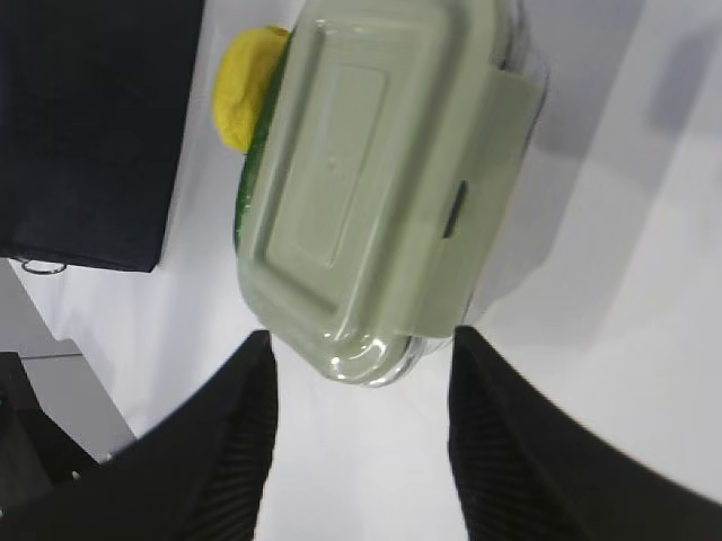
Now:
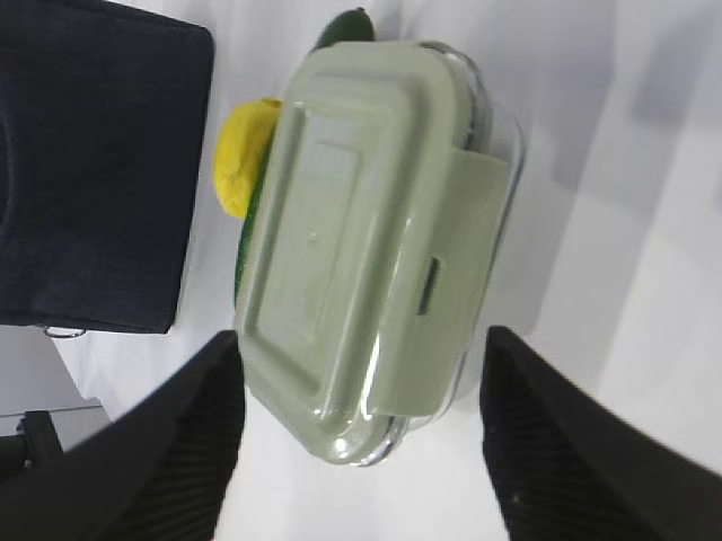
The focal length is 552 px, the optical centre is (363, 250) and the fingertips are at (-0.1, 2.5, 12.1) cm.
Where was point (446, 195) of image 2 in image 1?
[479, 116]
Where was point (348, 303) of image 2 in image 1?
[369, 228]
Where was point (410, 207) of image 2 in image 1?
[441, 130]
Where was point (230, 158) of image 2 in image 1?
[233, 86]
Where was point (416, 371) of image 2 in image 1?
[436, 294]
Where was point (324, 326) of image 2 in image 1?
[342, 251]
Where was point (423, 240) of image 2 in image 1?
[453, 163]
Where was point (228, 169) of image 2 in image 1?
[230, 98]
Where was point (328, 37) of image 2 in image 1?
out of view
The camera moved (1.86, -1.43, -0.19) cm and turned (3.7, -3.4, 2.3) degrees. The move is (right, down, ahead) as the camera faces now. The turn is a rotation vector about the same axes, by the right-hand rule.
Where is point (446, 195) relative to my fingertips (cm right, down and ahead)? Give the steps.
Match in image 1: (479, 116)
Lens distortion: small
Without the rotation = (479, 116) rotated by (-3.7, 3.4, -2.3) degrees = (507, 146)
Parallax in x = 507 − 446 = 61 px
Pixels from centre = 507 − 363 = 144 px
Depth = (focal length × move right − pixels from centre × move ahead) ÷ parallax = (552 × 1.86 − 144 × (-0.19)) ÷ 61 = (1026.72 − (-27.36)) ÷ 61 = 1054.08 ÷ 61 = 17.3 cm
Right of the camera = (x − centre x) × depth ÷ focal length = (446 − 363) × 17.3 ÷ 552 = 2.6 cm
Down from the camera = (y − centre y) × depth ÷ focal length = (195 − 250) × 17.3 ÷ 552 = -1.7 cm
Offset = (right, down, depth) − fingertips = (2.6, -1.7, 17.3) − (-0.1, 2.5, 12.1) = (2.7, -4.2, 5.2) cm
Between the fingers? no
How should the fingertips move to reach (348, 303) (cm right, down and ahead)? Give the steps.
Match in image 1: (369, 228)
Lens distortion: small
Without the rotation = (369, 228) rotated by (-3.7, 3.4, -2.3) degrees = (402, 263)
Parallax in x = 402 − 348 = 54 px
Pixels from centre = 402 − 363 = 39 px
Depth = (focal length × move right − pixels from centre × move ahead) ÷ parallax = (552 × 1.86 − 39 × (-0.19)) ÷ 54 = (1026.72 − (-7.41)) ÷ 54 = 1034.13 ÷ 54 = 19.2 cm
Right of the camera = (x − centre x) × depth ÷ focal length = (348 − 363) × 19.2 ÷ 552 = -0.5 cm
Down from the camera = (y − centre y) × depth ÷ focal length = (303 − 250) × 19.2 ÷ 552 = 1.8 cm
Offset = (right, down, depth) − fingertips = (-0.5, 1.8, 19.2) − (-0.1, 2.5, 12.1) = (-0.4, -0.7, 7.1) cm
Between the fingers? no
